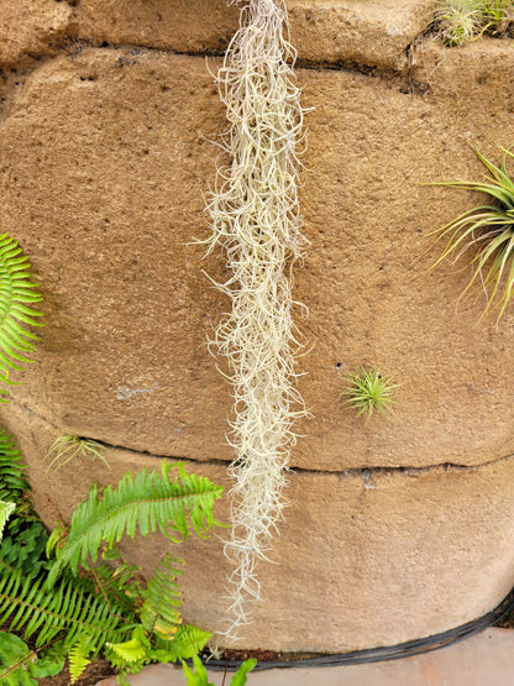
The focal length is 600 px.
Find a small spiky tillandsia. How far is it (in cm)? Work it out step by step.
Pixel: (368, 392)
Edges: (342, 403), (393, 382)
Apparent span = sqrt((393 - 342)**2 + (403 - 382)**2) = 55 px
Actual span ~ 8.1 cm
Depth = focal length * actual span / apparent span = 600 * 8.1 / 55 = 88.4 cm
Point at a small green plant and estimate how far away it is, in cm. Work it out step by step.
Pixel: (73, 450)
Edges: (47, 454), (104, 448)
Apparent span = sqrt((104 - 47)**2 + (454 - 448)**2) = 57 px
Actual span ~ 9.4 cm
Depth = focal length * actual span / apparent span = 600 * 9.4 / 57 = 98.9 cm
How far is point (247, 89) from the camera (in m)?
0.67
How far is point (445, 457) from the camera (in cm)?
98.1
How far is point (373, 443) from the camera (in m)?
0.95
